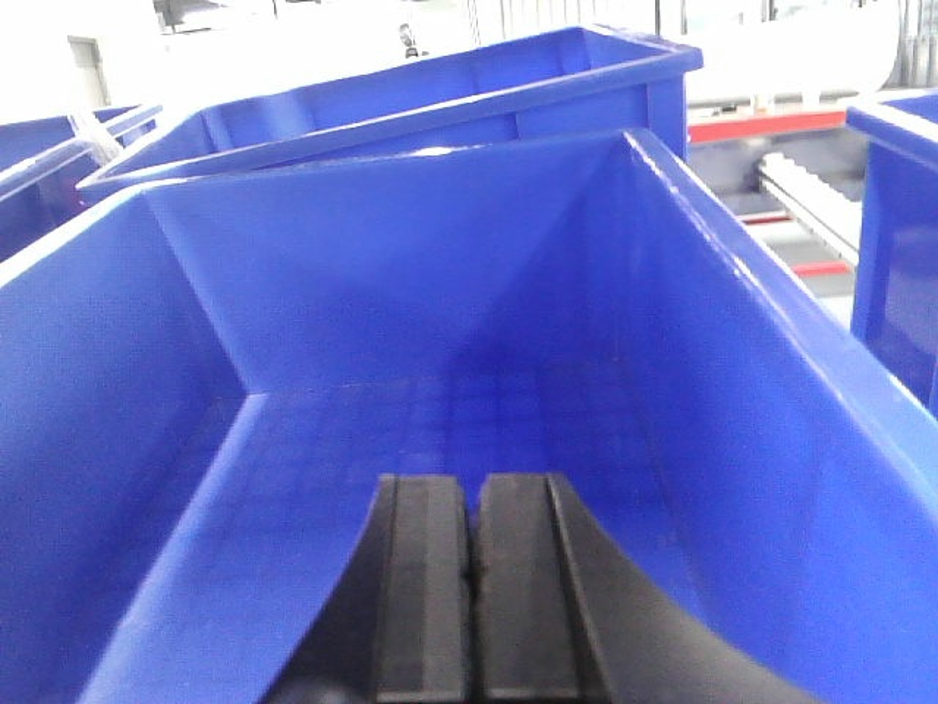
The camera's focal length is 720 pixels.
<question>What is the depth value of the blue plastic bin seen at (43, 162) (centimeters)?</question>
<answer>It's 66 cm away.</answer>
